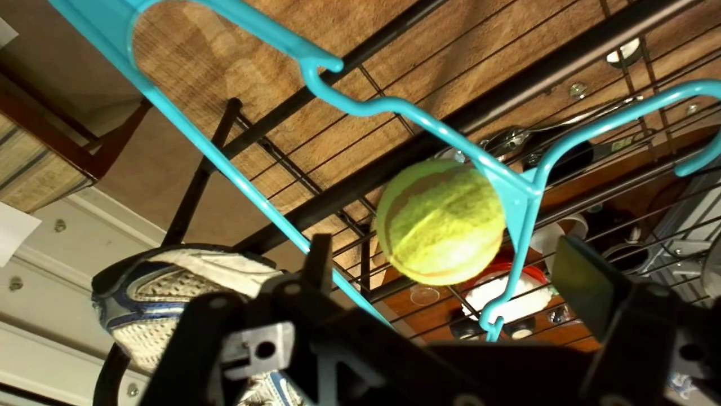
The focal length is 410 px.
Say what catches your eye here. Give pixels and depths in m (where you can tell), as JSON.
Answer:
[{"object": "blue hanger", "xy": [388, 106]}, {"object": "ball", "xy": [442, 222], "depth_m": 0.187}]

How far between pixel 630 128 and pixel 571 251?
1.621ft

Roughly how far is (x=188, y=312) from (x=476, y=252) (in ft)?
0.426

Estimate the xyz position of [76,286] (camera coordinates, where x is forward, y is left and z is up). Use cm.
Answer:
(145.2, 100.5, -28.8)

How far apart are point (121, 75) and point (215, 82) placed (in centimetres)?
105.5

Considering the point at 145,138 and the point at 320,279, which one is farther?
the point at 145,138

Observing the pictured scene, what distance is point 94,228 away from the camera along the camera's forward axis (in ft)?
5.318

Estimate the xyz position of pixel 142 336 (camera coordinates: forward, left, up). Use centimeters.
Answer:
(21.5, 11.4, -6.9)

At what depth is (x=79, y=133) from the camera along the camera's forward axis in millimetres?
1311

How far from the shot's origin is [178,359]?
88 millimetres

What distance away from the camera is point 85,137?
4.344 feet

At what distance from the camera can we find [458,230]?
7.35 inches

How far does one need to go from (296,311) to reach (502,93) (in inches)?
5.84

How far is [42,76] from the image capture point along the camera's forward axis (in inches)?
53.07

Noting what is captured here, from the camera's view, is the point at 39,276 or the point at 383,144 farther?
the point at 39,276

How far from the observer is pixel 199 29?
475 millimetres

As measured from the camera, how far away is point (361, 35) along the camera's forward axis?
484mm

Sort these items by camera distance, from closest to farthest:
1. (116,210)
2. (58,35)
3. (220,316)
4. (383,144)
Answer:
(220,316), (383,144), (58,35), (116,210)
